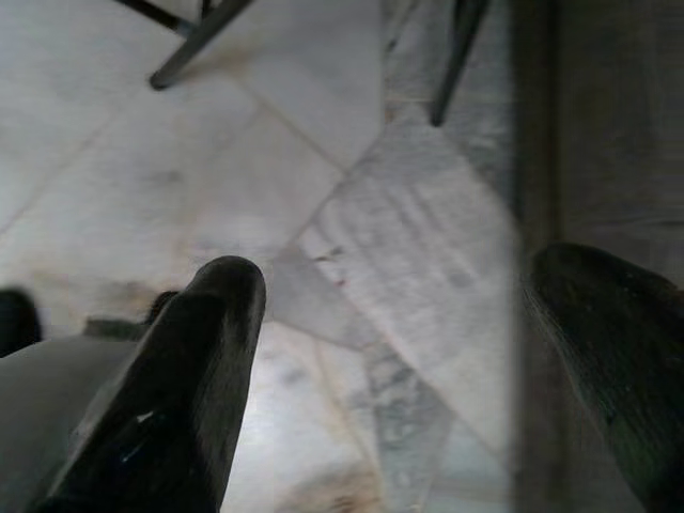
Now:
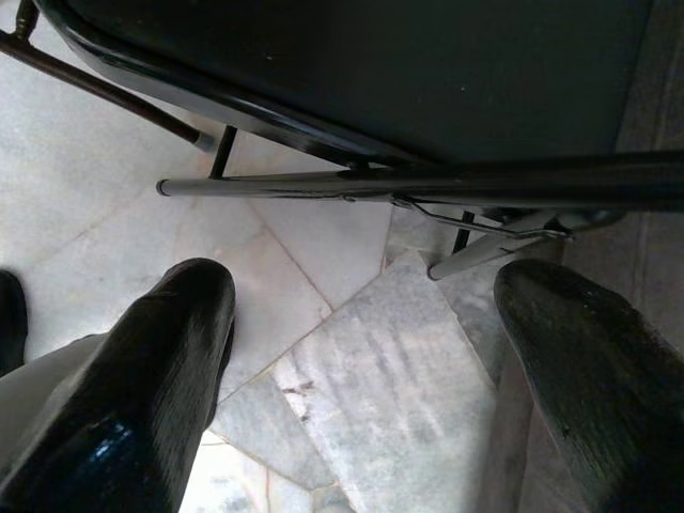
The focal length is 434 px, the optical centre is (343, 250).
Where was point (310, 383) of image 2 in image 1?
[338, 248]
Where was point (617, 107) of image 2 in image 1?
out of view
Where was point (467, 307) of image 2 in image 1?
[475, 149]
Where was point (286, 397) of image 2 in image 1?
[318, 265]
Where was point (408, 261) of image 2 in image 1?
[409, 113]
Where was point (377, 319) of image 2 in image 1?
[391, 175]
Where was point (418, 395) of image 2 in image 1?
[445, 243]
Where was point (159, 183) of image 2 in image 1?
[150, 78]
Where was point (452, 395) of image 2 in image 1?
[479, 237]
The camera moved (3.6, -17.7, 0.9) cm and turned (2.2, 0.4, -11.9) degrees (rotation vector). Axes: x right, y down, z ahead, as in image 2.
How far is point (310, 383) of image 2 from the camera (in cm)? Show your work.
In image 1: (338, 248)
Lens distortion: small
Corrected for the turn = (338, 248) rotated by (-2.2, -0.4, 11.9) degrees = (334, 263)
Parallax in y = 263 - 383 = -120 px
Pixels from centre = 263 - 250 = 13 px
Depth = (focal length * move down - pixels from centre * move ahead) / parallax = (434 * (-17.7) - 13 * 0.9) / (-120) = (-7681.8 - 11.7) / (-120) = -7693.5 / (-120) = 64.1 cm
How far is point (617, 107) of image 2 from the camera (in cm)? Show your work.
In image 1: out of view, so can't triangulate
Depth by eye: about 33.9 cm
